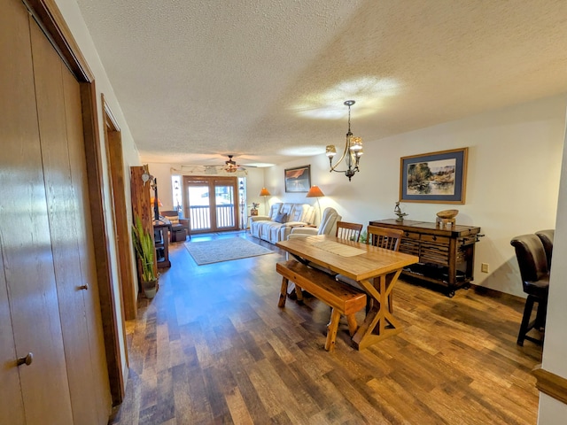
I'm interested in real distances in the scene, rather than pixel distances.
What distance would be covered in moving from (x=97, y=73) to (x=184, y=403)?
2.19m

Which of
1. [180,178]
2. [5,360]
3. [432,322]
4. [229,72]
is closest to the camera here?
[5,360]

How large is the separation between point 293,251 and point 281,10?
78.2 inches

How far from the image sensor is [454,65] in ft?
5.76

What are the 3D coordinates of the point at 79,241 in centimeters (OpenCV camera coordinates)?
(-99, 14, 114)

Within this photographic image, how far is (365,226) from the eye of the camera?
180 inches

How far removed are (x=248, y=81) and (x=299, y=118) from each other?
3.62 feet

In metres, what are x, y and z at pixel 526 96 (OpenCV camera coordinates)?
(2.49, -1.19, 2.39)

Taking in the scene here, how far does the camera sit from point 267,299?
2898 mm

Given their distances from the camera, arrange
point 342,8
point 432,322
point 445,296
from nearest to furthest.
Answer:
point 342,8
point 432,322
point 445,296

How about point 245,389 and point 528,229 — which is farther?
point 528,229

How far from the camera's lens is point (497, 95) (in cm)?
234

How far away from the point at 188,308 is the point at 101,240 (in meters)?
1.65

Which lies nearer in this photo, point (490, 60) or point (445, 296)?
point (490, 60)

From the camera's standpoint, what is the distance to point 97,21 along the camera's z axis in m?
1.25

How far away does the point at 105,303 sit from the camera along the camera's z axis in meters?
1.40

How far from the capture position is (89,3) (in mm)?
1131

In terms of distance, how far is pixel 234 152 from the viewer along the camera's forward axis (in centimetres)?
520

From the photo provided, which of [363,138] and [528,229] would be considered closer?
[528,229]

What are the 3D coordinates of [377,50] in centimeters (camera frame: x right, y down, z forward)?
(62, -108, 155)

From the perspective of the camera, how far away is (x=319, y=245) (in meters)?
2.67

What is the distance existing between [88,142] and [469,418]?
2.70 m

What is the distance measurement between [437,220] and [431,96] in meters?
1.65
